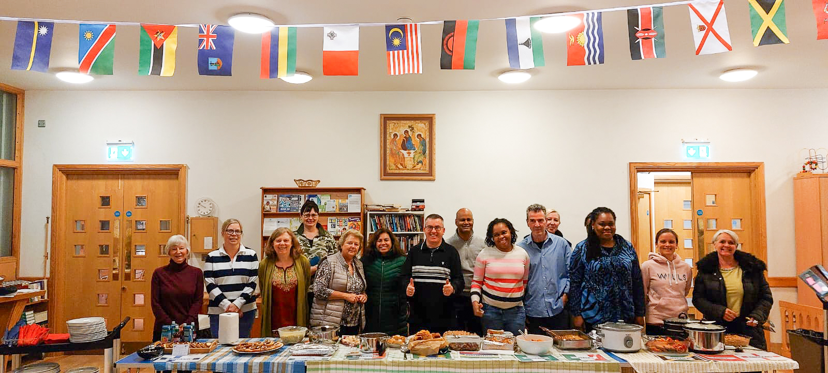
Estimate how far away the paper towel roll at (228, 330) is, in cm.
347.1
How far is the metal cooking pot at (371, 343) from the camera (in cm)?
330.7
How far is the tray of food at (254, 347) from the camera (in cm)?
335.2
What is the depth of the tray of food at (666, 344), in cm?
326.8
